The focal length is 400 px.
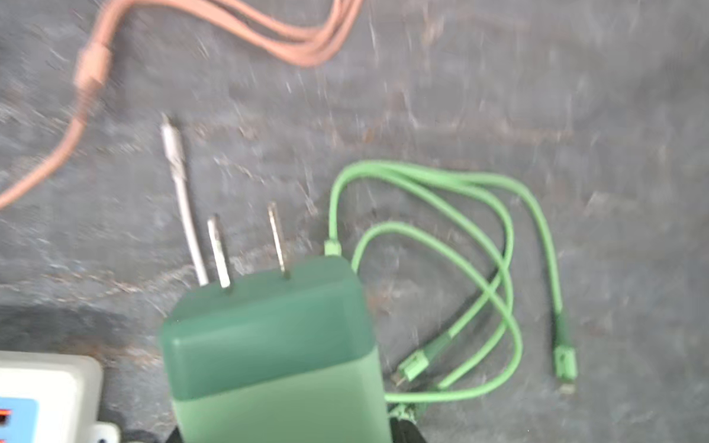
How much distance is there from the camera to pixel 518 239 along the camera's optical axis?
25.1cm

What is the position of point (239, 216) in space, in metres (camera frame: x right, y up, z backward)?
(-0.062, 0.003, -0.204)

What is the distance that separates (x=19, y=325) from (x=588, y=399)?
0.974 ft

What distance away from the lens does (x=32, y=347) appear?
0.539 feet

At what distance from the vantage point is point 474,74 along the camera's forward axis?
0.265m

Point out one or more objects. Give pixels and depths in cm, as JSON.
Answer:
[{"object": "dark green plug", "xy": [271, 385], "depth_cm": 7.3}]

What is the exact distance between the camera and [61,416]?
0.141 m

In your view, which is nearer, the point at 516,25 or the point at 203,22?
the point at 203,22

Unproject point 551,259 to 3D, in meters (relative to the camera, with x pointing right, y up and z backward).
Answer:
(0.112, -0.020, -0.253)

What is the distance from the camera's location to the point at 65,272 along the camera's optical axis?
0.173 m

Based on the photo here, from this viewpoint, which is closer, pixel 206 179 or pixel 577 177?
pixel 206 179

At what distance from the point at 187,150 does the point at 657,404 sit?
294 millimetres

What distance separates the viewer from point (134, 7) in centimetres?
20.7

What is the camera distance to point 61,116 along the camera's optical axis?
0.607ft

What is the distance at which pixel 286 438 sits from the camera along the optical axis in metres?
0.075

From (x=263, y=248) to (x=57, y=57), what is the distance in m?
0.146

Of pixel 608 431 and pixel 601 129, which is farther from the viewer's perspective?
pixel 601 129

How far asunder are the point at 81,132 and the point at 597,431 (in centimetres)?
31.4
